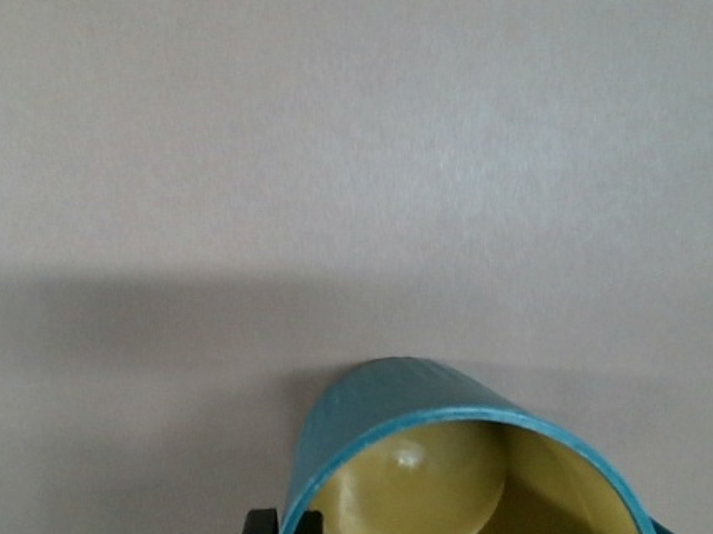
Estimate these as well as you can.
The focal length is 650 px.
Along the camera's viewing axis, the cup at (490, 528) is 20.9 cm out.
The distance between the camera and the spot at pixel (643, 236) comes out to 22.0 cm.
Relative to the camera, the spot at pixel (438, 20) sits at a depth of 21.4 cm.
